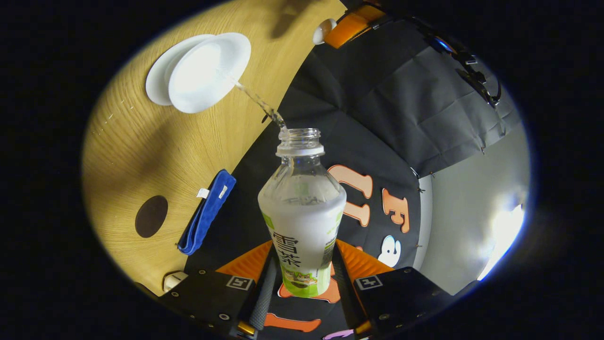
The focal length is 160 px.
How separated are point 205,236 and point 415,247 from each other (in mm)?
1271

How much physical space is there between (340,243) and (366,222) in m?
0.577

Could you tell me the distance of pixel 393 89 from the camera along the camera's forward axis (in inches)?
24.71

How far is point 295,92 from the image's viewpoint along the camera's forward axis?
2.329 feet

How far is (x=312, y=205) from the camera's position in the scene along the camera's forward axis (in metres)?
0.074

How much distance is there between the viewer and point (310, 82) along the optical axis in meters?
0.652

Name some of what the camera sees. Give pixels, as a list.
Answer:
- coaster (151, 216)
- teacup (209, 70)

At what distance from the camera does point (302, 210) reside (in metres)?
0.073

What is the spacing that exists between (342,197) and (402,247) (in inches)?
39.06

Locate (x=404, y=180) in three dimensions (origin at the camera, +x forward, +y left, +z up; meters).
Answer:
(0.914, -0.729, -0.048)

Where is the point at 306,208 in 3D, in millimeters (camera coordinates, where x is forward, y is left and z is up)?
(74, -1, -19)

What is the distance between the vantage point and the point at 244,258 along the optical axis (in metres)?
0.091

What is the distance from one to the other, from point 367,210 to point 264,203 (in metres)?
0.670

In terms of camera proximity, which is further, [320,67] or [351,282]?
[320,67]

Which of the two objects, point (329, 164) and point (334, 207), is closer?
point (334, 207)

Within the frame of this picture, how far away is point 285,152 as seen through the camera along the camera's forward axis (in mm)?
84

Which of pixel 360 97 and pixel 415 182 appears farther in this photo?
pixel 415 182

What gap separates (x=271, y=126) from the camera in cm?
64.1
